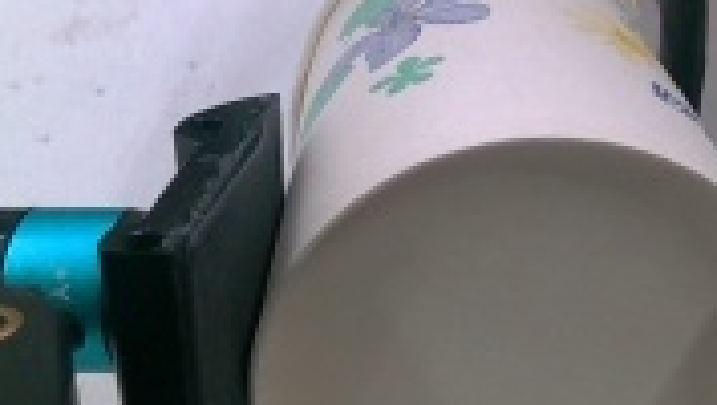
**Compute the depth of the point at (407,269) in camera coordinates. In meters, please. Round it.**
0.08 meters

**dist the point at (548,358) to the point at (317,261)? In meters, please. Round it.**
0.02 meters

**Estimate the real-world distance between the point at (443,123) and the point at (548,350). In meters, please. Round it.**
0.02 meters

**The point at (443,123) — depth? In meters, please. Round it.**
0.08 meters

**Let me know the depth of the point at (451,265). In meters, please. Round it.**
0.08 meters

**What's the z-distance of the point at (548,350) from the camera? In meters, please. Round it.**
0.08 meters

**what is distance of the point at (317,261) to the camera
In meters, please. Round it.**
0.08 meters

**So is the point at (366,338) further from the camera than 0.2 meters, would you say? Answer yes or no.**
No

